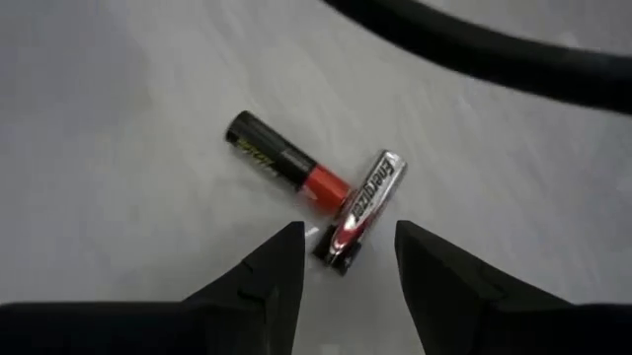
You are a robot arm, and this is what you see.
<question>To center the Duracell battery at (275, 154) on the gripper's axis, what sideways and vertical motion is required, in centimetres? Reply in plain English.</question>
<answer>Aligning the claw with the Duracell battery at (275, 154) in the tool frame takes 2.7 cm to the left and 2.3 cm up.</answer>
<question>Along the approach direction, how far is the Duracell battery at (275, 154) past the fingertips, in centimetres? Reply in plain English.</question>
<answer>Ignoring sideways offset, the Duracell battery at (275, 154) is ahead of the fingertips along the gripper's pointing direction by 2.1 cm.</answer>
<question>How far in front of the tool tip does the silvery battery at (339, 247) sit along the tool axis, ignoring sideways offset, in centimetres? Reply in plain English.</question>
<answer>To be level with the silvery battery at (339, 247), the gripper must still advance 1.0 cm.</answer>
